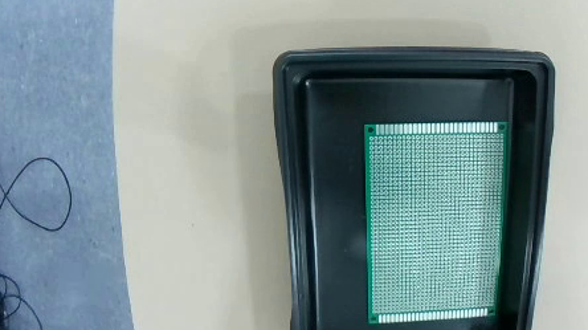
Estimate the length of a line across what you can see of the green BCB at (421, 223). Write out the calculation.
True size ≈ 7.9 cm
Edge pixels: (367, 223), (502, 223)
Apparent size = 502 - 367 = 135 px
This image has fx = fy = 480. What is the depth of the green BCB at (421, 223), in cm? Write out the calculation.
Depth = focal length × true size / apparent size = 480 × 7.9 / 135 = 28.1 cm
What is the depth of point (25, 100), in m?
1.07
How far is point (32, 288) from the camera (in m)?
1.21
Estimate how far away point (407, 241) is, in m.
0.27
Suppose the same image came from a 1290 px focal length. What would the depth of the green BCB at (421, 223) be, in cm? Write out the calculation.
Depth = focal length × true size / apparent size = 1290 × 7.9 / 135 = 75.5 cm
